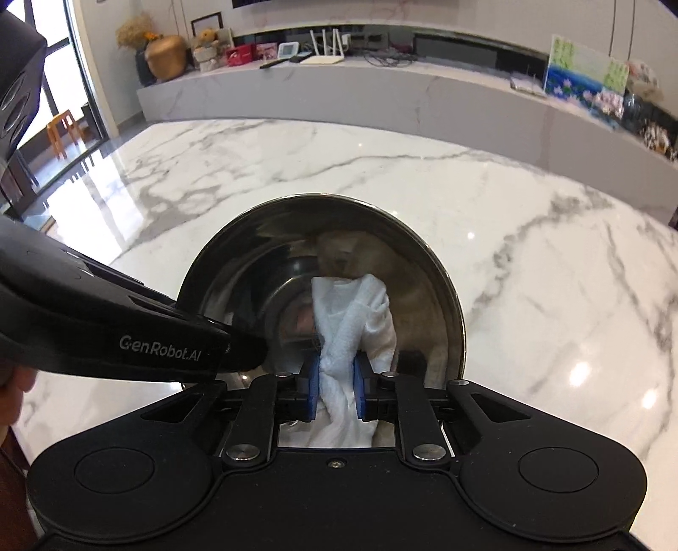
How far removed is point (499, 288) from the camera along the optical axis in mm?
231

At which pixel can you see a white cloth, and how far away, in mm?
(351,314), 131 mm

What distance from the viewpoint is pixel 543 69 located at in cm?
95.7

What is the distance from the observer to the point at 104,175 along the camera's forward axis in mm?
453

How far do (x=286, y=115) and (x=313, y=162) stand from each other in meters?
1.320

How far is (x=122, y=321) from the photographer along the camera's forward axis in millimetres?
62

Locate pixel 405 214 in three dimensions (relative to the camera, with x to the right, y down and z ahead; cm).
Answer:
(6.6, -6.7, 29.4)

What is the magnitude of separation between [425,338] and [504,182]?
0.971 ft

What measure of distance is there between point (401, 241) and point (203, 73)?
2.073 m

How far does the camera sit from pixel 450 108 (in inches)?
43.27

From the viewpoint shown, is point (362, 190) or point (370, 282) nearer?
point (370, 282)

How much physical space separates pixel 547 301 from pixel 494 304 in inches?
2.04

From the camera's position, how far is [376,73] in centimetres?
112.2

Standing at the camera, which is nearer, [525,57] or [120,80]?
[525,57]

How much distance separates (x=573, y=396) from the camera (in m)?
0.166

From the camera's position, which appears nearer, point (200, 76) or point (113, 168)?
point (113, 168)

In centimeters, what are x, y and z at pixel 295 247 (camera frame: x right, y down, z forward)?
(-1.6, -1.5, 12.5)

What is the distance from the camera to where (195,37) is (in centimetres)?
148.1
